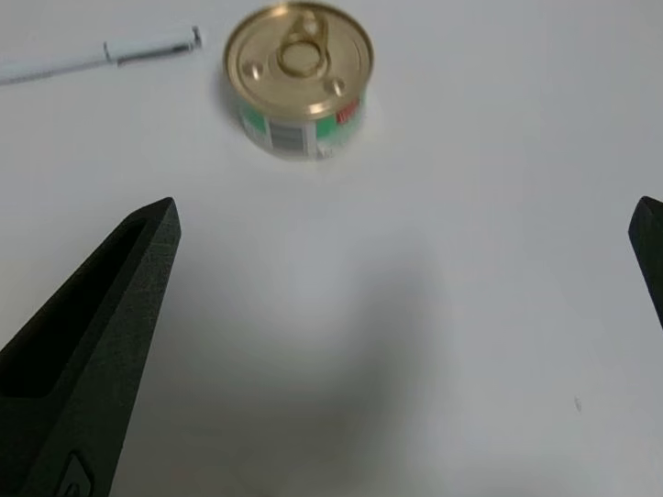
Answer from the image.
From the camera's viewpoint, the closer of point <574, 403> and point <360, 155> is point <574, 403>.
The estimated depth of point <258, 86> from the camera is 0.26 m.
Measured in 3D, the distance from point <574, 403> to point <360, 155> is 0.15 m.
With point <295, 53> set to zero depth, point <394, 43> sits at 0.05 m.
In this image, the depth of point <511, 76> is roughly 0.31 m.
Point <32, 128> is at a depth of 0.30 m.
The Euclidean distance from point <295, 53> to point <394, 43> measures 0.08 m.
